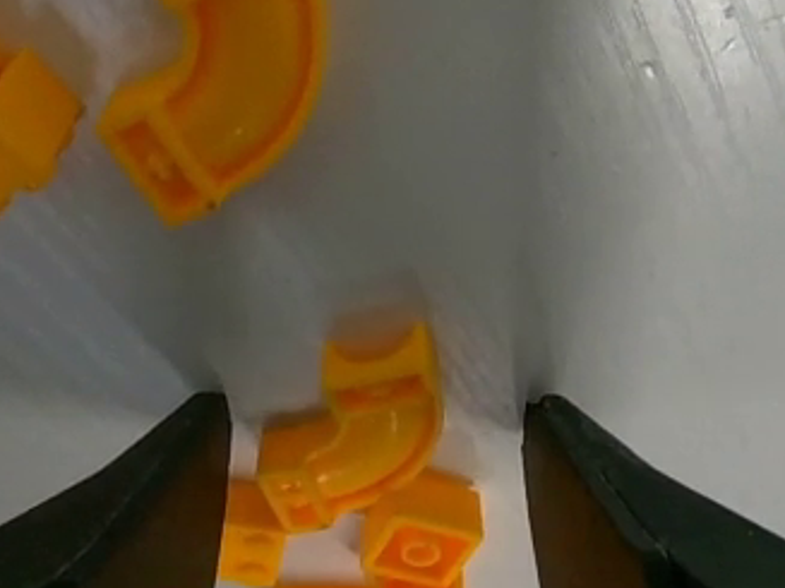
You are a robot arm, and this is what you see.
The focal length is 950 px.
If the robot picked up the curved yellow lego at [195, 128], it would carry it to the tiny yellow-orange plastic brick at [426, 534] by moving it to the right in the frame.
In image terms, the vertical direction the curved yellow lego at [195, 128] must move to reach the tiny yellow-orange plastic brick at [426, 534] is down.
